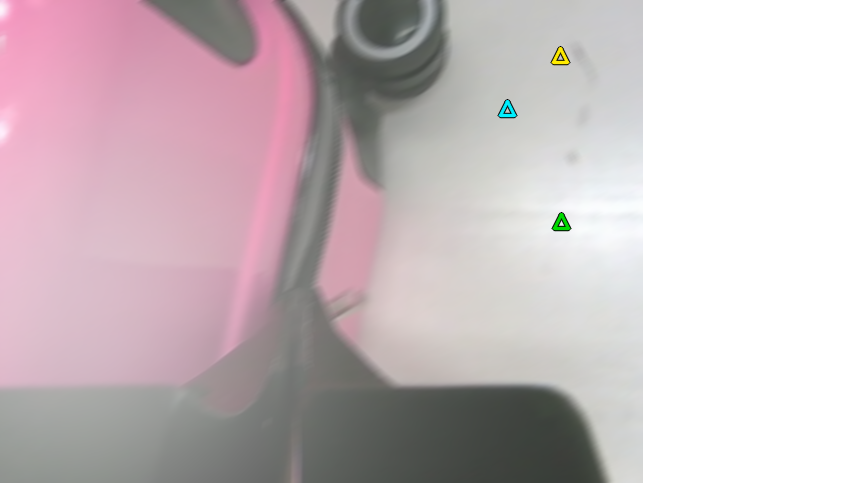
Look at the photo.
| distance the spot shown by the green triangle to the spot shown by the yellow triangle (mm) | 86 |
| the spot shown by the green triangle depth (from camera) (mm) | 239 |
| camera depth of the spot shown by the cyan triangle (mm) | 255 |
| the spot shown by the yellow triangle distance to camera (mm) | 247 |
